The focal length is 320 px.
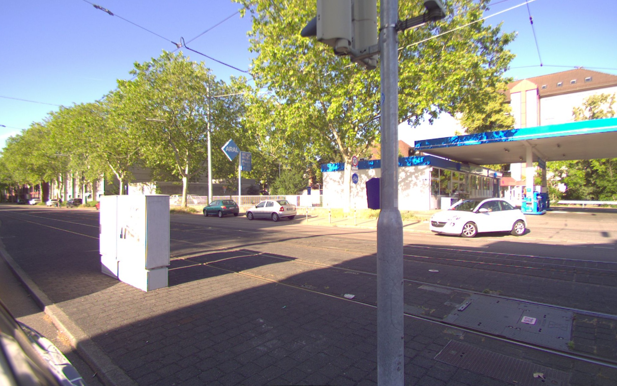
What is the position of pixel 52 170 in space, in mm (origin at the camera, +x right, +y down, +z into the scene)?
(-46528, -3832, 59487)

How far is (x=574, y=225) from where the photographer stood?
1470cm

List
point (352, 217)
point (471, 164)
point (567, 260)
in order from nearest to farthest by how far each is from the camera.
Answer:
point (567, 260), point (352, 217), point (471, 164)

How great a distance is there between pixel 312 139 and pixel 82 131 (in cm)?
3577

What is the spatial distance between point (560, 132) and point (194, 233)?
19779 mm

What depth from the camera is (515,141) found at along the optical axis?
20049 mm

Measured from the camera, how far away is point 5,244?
10304 mm

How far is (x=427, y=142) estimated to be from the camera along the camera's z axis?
74.1 ft

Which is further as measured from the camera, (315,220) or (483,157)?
(483,157)

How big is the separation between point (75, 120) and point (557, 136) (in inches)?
1995

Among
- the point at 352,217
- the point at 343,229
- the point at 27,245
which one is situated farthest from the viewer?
the point at 352,217

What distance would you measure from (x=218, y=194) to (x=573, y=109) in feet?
176

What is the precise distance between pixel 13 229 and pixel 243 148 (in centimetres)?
2352

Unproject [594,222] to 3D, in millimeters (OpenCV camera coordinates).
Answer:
(14053, 1452, 15517)

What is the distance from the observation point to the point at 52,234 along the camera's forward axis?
1265 cm

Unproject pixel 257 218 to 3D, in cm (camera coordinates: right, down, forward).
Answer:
(-322, 182, 2250)

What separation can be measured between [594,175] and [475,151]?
99.5ft

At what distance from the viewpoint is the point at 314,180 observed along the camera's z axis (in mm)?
71838

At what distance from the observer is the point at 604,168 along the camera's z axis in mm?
35037

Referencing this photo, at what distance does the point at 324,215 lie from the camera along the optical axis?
2248 cm

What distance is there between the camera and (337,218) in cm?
2134

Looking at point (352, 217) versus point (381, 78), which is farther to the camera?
point (352, 217)

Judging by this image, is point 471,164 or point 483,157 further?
point 471,164
